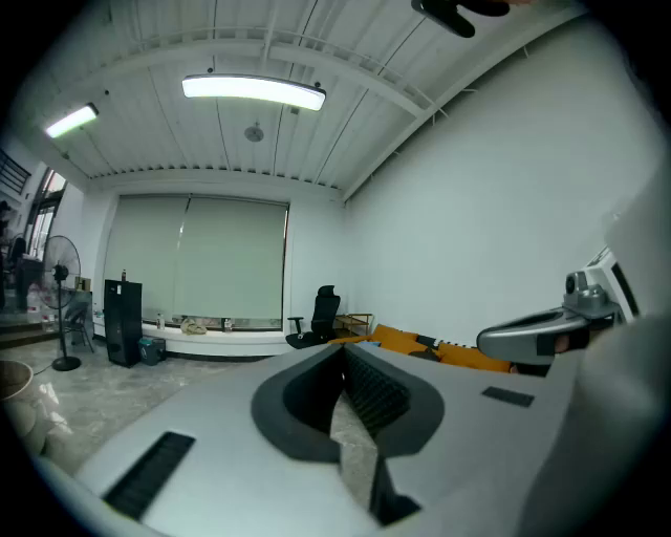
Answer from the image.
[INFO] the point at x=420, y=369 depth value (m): 0.06
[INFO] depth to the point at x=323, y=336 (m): 2.06
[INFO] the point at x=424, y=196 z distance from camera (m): 1.37
